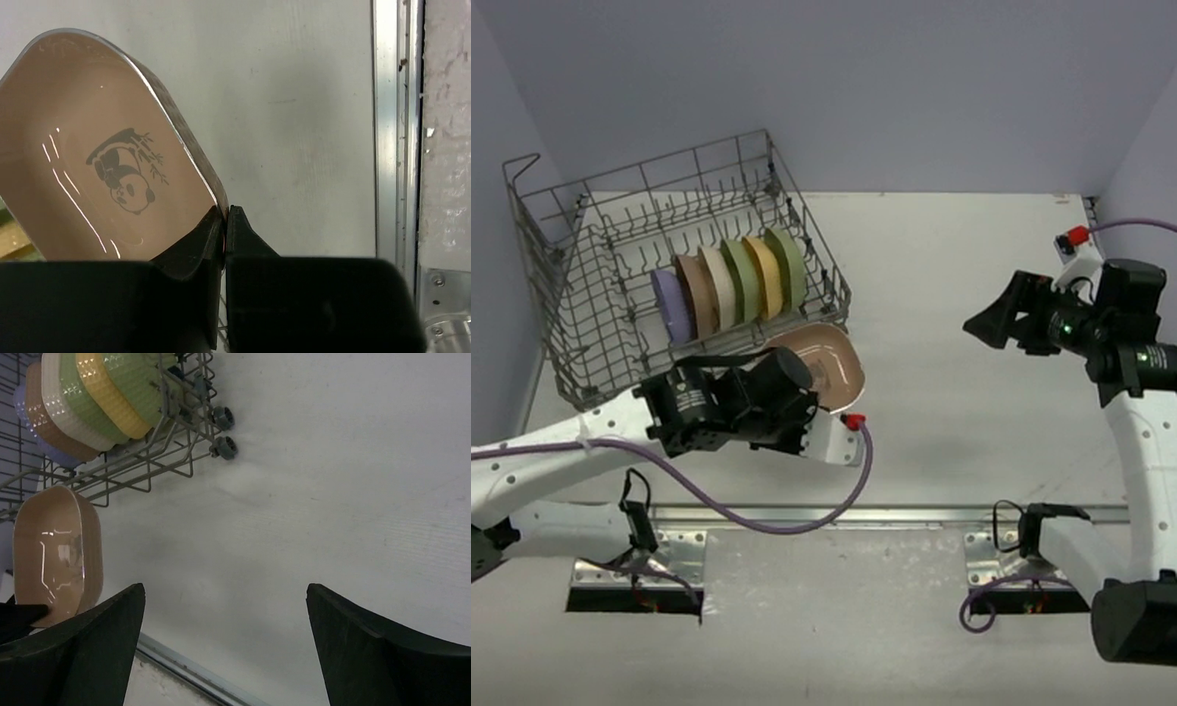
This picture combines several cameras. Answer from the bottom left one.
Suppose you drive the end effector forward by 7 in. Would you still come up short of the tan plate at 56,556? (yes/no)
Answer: no
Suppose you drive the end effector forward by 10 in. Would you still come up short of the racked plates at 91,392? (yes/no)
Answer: yes
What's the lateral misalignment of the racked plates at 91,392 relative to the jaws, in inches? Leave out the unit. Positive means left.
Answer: 6.8
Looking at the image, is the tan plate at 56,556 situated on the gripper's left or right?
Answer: left
